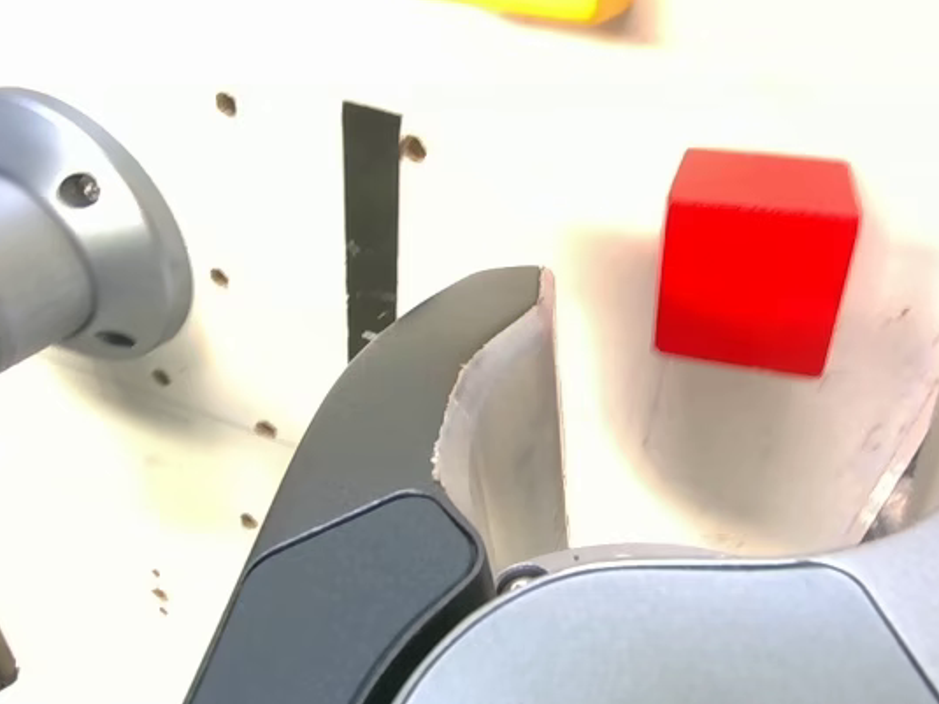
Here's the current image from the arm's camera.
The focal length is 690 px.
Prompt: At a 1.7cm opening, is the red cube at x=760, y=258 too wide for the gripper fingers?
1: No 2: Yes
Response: 2

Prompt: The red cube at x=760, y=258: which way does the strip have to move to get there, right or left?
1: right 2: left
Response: 1

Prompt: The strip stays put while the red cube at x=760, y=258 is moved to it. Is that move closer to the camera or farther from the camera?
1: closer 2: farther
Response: 2

